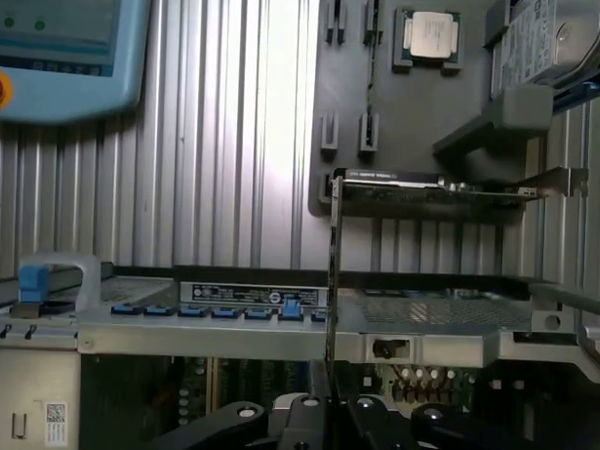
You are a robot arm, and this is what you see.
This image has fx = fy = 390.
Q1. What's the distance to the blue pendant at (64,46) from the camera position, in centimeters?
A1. 34.9

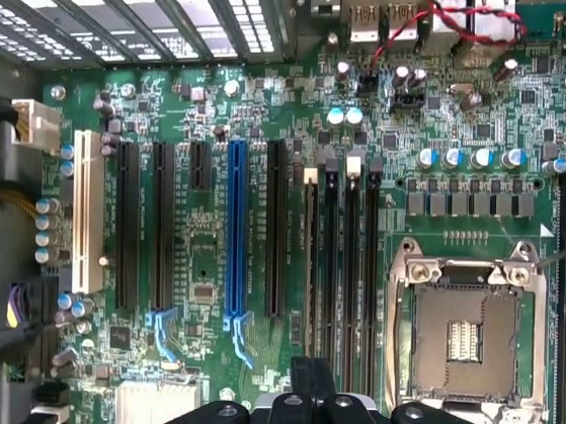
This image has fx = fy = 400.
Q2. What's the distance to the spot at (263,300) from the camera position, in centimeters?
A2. 21.2

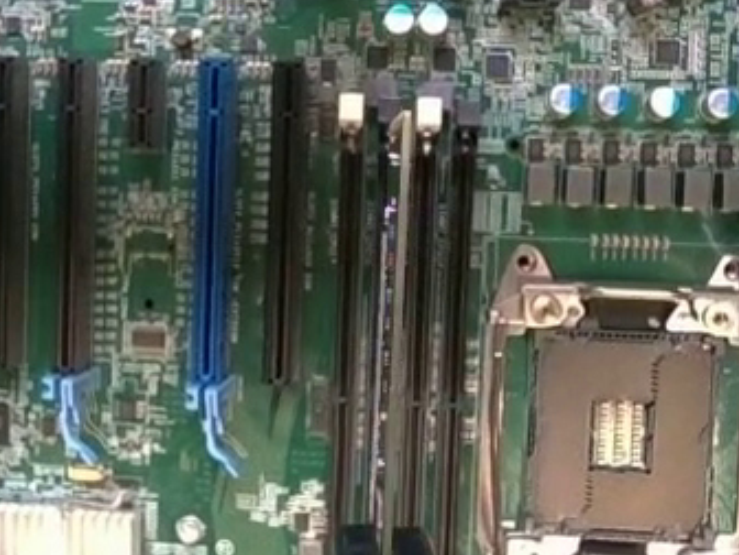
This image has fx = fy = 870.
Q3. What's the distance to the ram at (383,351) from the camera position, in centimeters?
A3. 24.5

